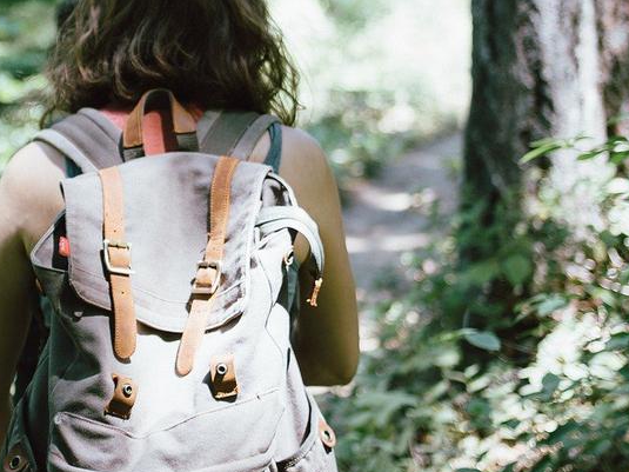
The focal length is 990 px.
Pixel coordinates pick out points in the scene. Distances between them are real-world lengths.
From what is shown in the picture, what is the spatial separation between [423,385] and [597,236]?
3.89ft

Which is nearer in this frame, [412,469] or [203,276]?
[203,276]

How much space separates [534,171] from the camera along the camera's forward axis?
4.41 meters

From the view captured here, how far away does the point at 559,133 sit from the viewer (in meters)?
4.37

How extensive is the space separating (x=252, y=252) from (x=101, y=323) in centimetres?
27

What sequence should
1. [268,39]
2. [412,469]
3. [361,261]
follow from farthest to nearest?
1. [361,261]
2. [412,469]
3. [268,39]

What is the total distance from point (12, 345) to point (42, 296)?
15 cm

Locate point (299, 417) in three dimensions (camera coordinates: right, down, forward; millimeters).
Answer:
(-30, 296, 1679)

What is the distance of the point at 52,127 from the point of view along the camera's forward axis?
1.73 metres

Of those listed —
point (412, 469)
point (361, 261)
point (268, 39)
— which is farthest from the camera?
point (361, 261)

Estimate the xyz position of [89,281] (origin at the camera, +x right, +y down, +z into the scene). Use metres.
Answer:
(-0.35, 0.07, 1.51)

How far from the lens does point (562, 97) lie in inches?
171

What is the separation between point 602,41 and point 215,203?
10.5ft

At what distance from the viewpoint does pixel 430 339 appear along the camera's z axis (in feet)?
15.7

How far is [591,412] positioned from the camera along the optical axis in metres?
3.60

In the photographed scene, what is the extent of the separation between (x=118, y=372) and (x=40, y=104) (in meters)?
0.81

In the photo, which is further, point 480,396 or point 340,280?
point 480,396

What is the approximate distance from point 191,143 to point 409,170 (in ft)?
34.2

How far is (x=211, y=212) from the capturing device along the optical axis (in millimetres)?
1605

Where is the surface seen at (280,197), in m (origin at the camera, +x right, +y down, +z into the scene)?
(-0.06, -0.07, 1.73)

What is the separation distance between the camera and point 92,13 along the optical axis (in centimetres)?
185

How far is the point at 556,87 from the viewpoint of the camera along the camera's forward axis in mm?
4355
